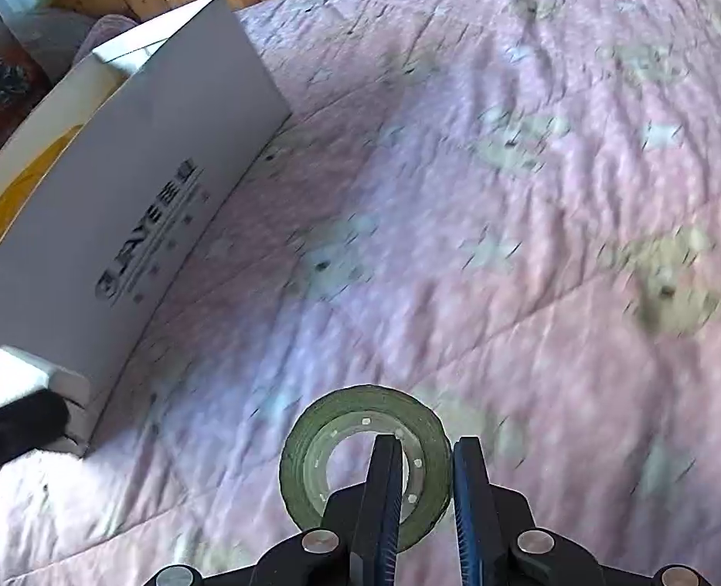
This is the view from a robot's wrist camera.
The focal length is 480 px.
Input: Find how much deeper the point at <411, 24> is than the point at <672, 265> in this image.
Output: around 20.8 centimeters
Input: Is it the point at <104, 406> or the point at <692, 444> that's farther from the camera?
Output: the point at <104, 406>
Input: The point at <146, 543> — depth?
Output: around 21.2 centimeters
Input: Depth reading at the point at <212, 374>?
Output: around 25.3 centimeters
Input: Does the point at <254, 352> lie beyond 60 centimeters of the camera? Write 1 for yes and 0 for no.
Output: 0
